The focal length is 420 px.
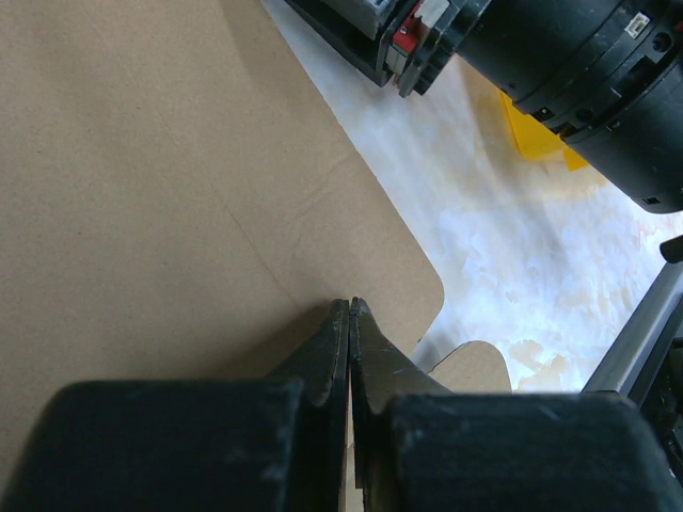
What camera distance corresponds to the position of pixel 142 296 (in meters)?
0.12

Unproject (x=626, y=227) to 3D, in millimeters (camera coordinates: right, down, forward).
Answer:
(222, -23, 327)

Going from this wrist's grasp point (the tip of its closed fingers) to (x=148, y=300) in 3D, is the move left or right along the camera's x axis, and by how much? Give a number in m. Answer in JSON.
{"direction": "left", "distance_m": 0.059}

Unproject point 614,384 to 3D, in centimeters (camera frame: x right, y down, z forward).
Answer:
(16.7, 8.0, 25.8)

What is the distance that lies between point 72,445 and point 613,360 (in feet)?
1.01

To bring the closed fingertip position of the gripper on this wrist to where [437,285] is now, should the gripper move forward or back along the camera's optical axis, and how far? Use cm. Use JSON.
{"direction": "forward", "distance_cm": 3.0}

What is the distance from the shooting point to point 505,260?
0.22 meters

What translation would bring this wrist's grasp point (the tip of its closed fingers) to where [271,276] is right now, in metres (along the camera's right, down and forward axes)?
(-0.027, -0.012, -0.006)

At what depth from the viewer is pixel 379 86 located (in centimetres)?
19.8

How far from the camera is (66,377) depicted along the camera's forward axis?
0.350 feet

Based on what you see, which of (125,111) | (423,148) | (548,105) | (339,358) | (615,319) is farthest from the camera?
(615,319)

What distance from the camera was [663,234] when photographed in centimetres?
37.1

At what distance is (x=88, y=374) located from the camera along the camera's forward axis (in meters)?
0.11

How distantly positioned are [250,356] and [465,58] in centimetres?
13.6

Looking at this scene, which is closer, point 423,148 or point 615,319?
point 423,148

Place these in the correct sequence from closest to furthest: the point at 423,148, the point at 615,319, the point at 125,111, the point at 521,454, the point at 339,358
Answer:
the point at 521,454
the point at 339,358
the point at 125,111
the point at 423,148
the point at 615,319

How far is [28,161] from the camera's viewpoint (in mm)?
112

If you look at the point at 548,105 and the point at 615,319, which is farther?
the point at 615,319

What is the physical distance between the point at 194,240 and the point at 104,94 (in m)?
0.05

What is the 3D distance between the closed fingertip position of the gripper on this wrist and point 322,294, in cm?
1.1

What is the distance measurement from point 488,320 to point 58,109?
191 millimetres

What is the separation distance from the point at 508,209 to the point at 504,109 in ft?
0.23

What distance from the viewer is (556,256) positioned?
256 mm

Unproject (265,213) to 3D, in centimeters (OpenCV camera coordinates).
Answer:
(-2.9, -1.5, 14.6)

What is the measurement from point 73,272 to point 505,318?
18.8 cm

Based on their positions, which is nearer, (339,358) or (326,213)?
(339,358)

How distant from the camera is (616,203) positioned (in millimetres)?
327
